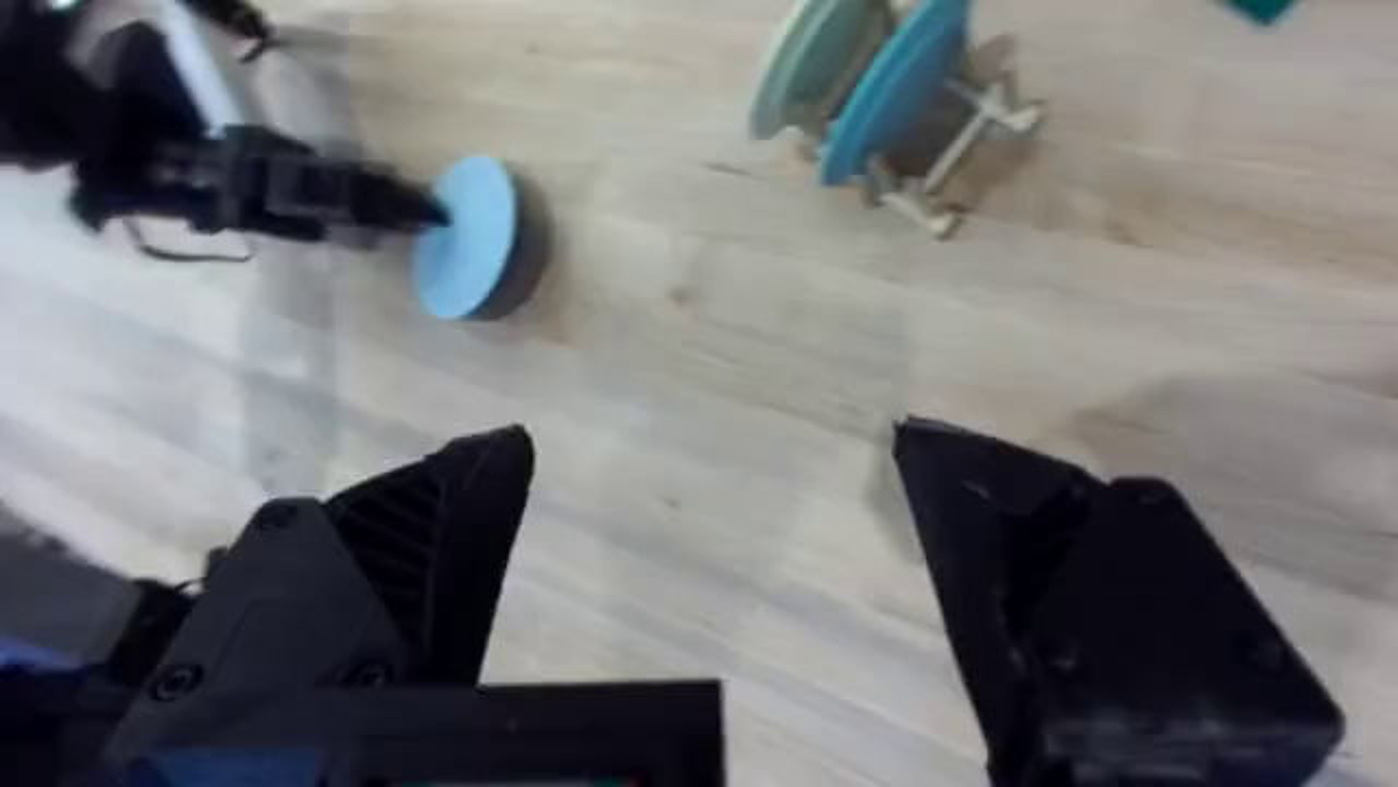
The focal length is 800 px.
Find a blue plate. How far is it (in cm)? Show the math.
Pixel: (464, 250)
Opposite edges: (447, 317), (487, 158)
Size in pixels = √((487 − 447)² + (317 − 158)²) = 164 px
True size ≈ 11.2 cm
Distance from the camera = focal length × true size / size in pixels = 800 × 11.2 / 164 = 54.6 cm
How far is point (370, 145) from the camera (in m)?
0.609
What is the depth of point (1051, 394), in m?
0.420
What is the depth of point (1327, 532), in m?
0.372
